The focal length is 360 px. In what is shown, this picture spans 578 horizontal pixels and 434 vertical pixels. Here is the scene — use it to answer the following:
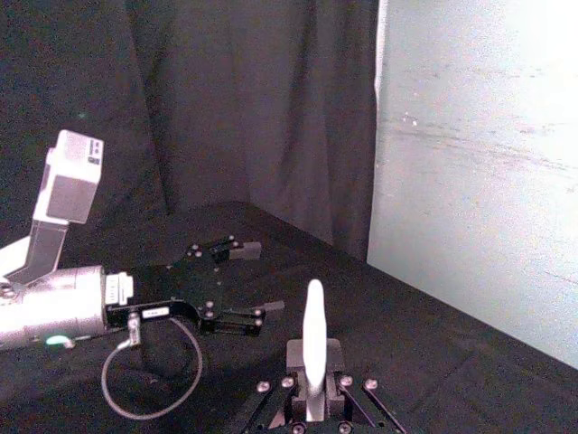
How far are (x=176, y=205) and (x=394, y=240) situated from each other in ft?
1.759

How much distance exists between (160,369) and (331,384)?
1.008 ft

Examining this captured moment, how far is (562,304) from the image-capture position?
25.48 inches

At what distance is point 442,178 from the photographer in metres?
0.762

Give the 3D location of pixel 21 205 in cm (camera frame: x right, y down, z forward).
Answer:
(-47.1, -2.1, 62.1)

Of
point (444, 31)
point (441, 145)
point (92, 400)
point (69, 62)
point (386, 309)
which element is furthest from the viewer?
point (441, 145)

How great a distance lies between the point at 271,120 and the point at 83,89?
36.7cm

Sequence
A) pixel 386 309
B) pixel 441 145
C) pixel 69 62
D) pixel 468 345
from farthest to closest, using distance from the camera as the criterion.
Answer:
pixel 441 145 → pixel 69 62 → pixel 386 309 → pixel 468 345

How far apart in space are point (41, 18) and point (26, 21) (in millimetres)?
20

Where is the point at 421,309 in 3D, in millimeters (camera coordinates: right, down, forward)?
(178, 123, 473)

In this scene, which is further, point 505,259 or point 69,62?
point 505,259

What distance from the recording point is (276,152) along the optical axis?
2.734 ft

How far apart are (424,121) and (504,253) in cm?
31.5

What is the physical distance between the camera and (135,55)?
2.053 feet

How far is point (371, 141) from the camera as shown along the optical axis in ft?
2.716

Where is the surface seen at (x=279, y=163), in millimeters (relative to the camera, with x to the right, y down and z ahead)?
(-21, -130, 846)

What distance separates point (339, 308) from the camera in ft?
1.576

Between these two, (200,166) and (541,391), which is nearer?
(541,391)

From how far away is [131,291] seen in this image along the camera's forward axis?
30.4cm

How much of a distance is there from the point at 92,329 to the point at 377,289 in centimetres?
36.8

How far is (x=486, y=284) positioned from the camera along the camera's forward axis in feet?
2.453

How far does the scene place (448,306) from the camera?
0.475 metres

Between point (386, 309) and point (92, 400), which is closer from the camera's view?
point (92, 400)
